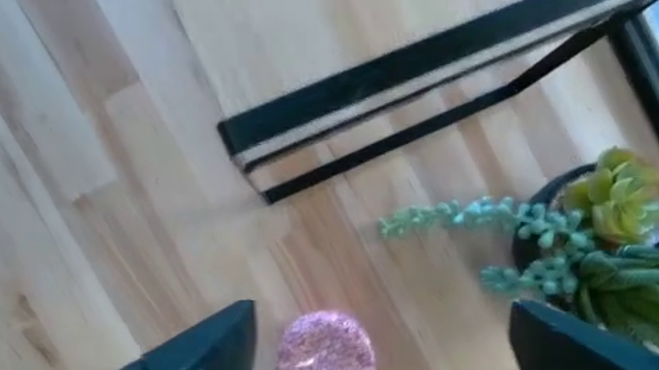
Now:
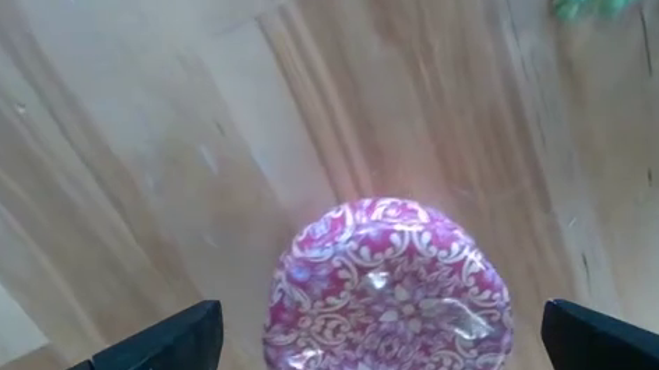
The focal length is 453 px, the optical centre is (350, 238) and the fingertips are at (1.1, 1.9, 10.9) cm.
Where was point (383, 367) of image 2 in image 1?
out of view
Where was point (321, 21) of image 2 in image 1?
[292, 246]
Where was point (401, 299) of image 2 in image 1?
[327, 345]
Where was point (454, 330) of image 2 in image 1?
[350, 357]
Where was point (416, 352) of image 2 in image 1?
[337, 368]
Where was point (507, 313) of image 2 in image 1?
[370, 348]
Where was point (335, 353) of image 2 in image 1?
out of view
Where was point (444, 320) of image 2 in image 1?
[345, 353]
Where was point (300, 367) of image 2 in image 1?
out of view
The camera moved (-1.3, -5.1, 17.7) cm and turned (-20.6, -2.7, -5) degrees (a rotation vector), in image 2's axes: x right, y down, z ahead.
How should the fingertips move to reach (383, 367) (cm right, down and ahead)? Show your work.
Match in image 1: out of view, so can't triangulate
Depth by eye ≈ 11.0 cm
Right of the camera = (x − centre x) × depth ÷ focal length = (383 − 350) × 11.0 ÷ 453 = 0.8 cm
Down from the camera = (y − centre y) × depth ÷ focal length = (367 − 238) × 11.0 ÷ 453 = 3.1 cm
Offset = (right, down, depth) − fingertips = (0.8, 3.1, 11.0) − (1.1, 1.9, 10.9) = (-0.3, 1.2, 0.1) cm
Between the fingers? maybe
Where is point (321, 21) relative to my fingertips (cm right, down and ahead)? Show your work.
Match in image 1: (292, 246)
Lens distortion: small
With the camera's turn undone = (292, 246) rotated by (20.6, 2.7, 5) degrees = (318, 73)
Disparity in y = 73 − 21 = 52 px
Pixels from centre = 73 − 238 = -165 px
Depth = (focal length × move down − pixels from centre × move ahead) ÷ disparity = (453 × (-5.1) − (-165) × 17.7) ÷ 52 = (-2310.3 − (-2920.5)) ÷ 52 = 610.2 ÷ 52 = 11.7 cm
Right of the camera = (x − centre x) × depth ÷ focal length = (321 − 350) × 11.7 ÷ 453 = -0.7 cm
Down from the camera = (y − centre y) × depth ÷ focal length = (21 − 238) × 11.7 ÷ 453 = -5.6 cm
Offset = (right, down, depth) − fingertips = (-0.7, -5.6, 11.7) − (1.1, 1.9, 10.9) = (-1.8, -7.5, 0.8) cm
Between the fingers? no
